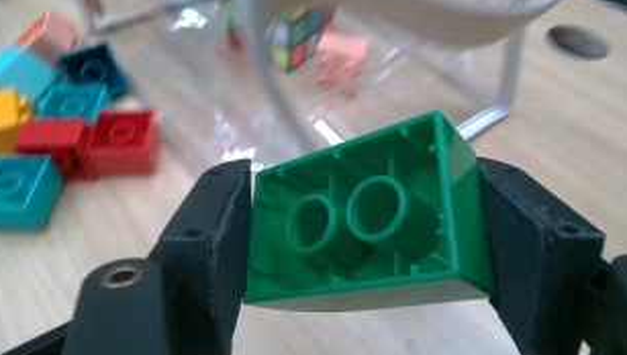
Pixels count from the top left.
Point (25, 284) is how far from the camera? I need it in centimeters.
20.9

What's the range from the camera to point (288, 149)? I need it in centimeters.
26.9

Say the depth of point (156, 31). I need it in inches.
13.3

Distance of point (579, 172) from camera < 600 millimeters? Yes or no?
Yes.

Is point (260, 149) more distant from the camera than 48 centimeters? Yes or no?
No.

